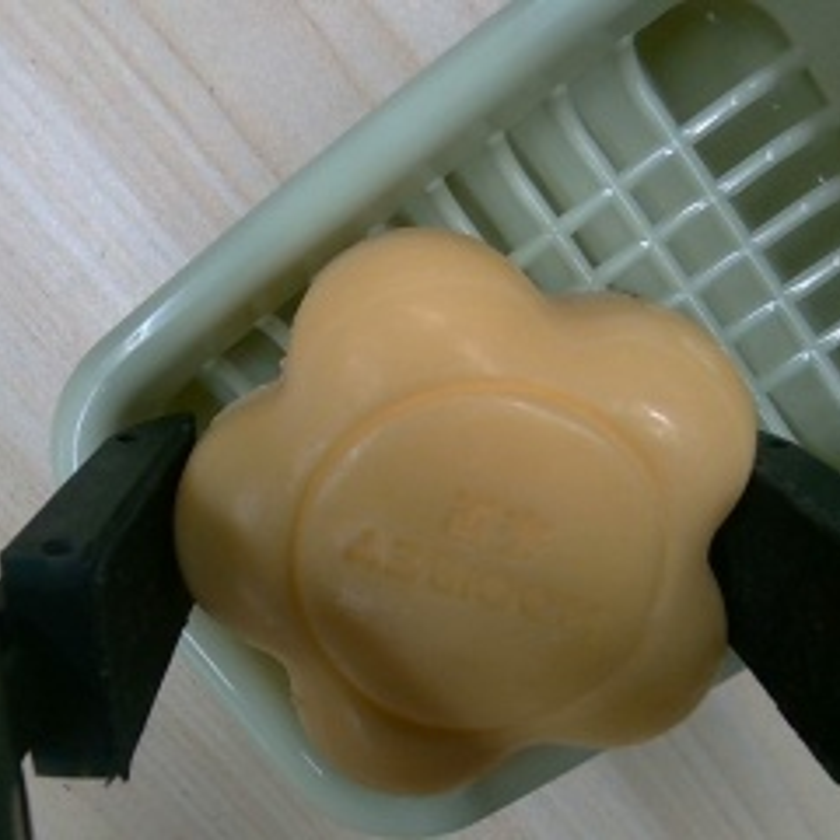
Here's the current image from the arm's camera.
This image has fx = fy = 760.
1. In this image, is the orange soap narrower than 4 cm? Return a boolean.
false
